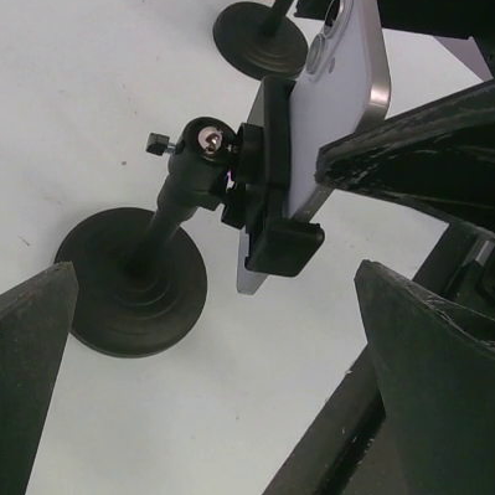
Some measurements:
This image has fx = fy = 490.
**Question:** Is your hand currently to the left of the silver phone? (yes/no)
**Answer:** yes

**Question:** Which side should the gripper move toward to decrease its distance from the stand at (256, 39)?
**Answer:** right

**Question:** Would a 9 cm advance of the gripper push its fingertips past the spot where they're even with the silver phone? (yes/no)
**Answer:** yes

**Question:** With respect to the camera, is the stand at (256, 39) moved farther or closer when it's brought to the silver phone?
**Answer:** closer

